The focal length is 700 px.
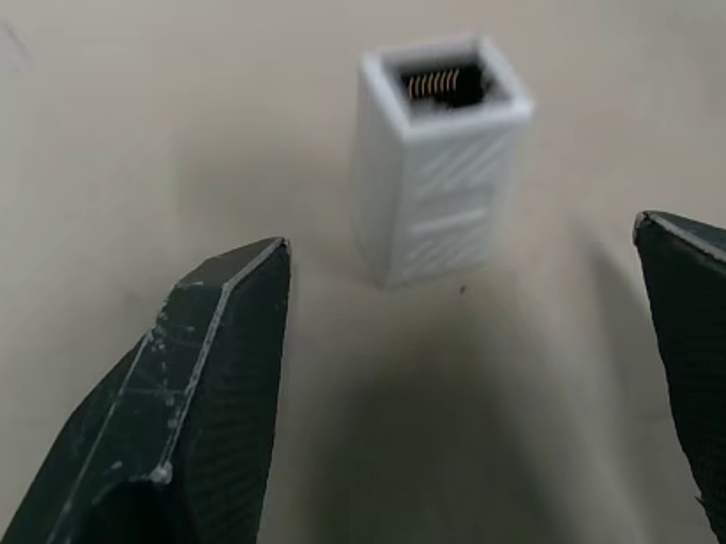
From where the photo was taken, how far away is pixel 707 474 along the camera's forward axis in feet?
0.260

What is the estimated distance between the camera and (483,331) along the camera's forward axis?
111 mm

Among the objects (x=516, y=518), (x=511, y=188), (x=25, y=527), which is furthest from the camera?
(x=511, y=188)

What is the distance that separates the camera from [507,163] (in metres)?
0.099

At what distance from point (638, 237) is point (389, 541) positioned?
0.056 m

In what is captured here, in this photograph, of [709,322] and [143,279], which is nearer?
[709,322]

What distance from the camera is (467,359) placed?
0.356 ft

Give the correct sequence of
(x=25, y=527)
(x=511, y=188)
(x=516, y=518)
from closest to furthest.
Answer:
(x=25, y=527) → (x=516, y=518) → (x=511, y=188)

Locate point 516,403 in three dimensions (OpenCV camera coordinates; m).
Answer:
(0.023, 0.019, 0.104)

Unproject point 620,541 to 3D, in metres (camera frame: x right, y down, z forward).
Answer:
(0.034, 0.036, 0.093)

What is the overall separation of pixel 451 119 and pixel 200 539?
0.192ft

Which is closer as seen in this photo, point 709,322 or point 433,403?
point 709,322

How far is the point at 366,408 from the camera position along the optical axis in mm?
103

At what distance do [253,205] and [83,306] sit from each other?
0.031 metres

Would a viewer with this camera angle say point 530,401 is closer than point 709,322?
No

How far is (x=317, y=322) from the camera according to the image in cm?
11.2

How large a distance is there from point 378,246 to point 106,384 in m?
0.052

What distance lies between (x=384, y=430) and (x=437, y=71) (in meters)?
0.052

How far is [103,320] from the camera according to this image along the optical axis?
0.109 metres

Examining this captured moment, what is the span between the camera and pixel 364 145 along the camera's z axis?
0.104m

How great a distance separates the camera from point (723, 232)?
0.084m

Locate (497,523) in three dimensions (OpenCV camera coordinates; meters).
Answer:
(0.018, 0.033, 0.094)

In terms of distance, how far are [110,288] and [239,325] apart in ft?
0.143
